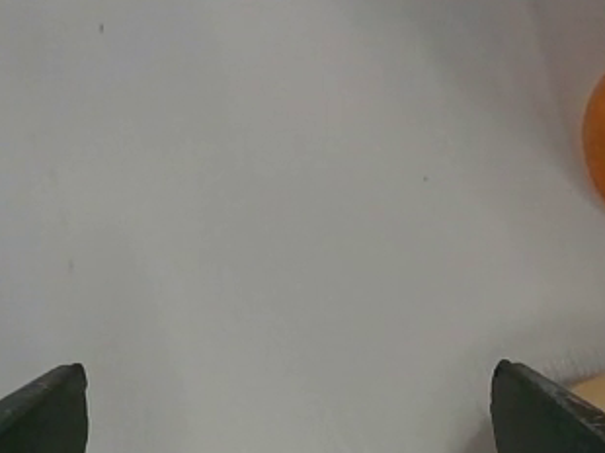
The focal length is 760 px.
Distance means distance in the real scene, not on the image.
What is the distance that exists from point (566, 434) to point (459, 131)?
0.762 ft

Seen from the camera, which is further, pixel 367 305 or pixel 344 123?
pixel 344 123

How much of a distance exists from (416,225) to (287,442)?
0.334 feet

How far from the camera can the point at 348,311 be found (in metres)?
0.30

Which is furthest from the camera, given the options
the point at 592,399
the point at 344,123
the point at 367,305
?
the point at 344,123

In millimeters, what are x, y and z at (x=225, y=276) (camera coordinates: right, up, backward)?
(-31, -20, -303)

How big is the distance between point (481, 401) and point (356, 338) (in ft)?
0.18

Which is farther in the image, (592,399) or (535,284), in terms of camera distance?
(535,284)

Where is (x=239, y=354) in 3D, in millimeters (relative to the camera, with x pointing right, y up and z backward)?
(-25, -50, -294)

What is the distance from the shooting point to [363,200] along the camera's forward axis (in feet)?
1.04

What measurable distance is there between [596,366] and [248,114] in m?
0.17

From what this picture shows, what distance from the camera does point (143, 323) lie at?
0.968 feet

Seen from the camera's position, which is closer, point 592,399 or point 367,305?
point 592,399

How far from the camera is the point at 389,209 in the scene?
316 mm

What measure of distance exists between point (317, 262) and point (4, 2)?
17.2 cm

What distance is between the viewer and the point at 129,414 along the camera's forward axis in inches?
11.21

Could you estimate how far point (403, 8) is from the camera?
1.121ft

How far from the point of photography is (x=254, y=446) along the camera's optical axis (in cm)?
28.5

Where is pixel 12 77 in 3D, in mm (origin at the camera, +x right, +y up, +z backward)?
(-120, 61, -319)

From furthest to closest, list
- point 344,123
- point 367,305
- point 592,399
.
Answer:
point 344,123, point 367,305, point 592,399

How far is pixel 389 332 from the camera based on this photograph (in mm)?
301

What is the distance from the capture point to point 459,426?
0.29 metres

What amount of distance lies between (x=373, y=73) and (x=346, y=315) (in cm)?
10.6
